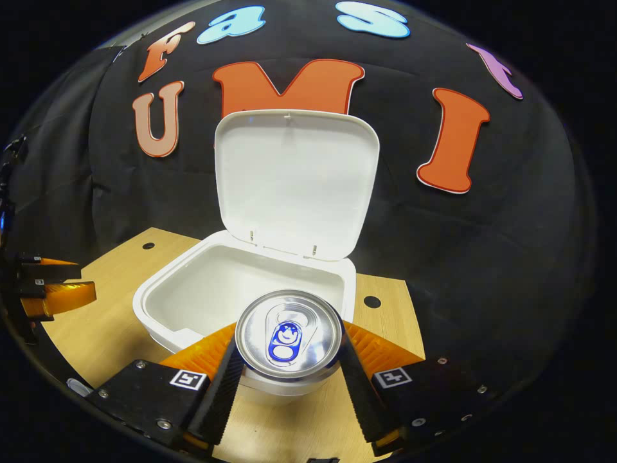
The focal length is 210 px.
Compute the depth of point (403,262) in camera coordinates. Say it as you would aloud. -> Twenty-three inches
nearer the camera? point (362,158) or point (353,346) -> Point (353,346)
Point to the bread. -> Not in view
